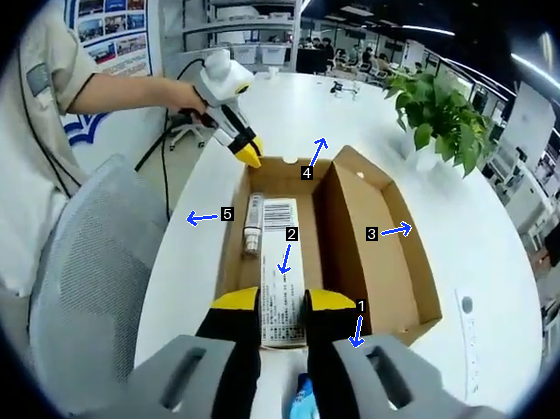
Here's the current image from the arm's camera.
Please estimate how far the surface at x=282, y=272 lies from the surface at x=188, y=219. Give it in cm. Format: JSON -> {"value_cm": 29.0}
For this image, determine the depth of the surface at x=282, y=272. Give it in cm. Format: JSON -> {"value_cm": 11.8}
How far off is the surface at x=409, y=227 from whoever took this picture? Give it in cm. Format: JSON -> {"value_cm": 30.6}
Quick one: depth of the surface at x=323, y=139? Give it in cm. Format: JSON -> {"value_cm": 56.3}
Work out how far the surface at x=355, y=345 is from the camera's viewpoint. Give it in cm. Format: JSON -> {"value_cm": 5.5}
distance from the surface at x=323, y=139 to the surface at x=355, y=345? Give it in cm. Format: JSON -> {"value_cm": 58.0}
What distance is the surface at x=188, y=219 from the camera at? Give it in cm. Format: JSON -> {"value_cm": 34.8}
